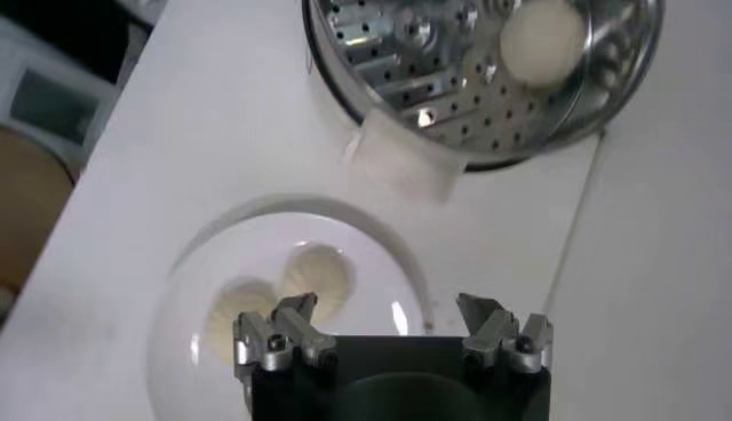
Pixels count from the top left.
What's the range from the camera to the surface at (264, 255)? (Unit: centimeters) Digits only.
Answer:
42.9
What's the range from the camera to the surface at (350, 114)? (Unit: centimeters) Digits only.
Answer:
31.7
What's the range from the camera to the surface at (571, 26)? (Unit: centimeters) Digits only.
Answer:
31.2
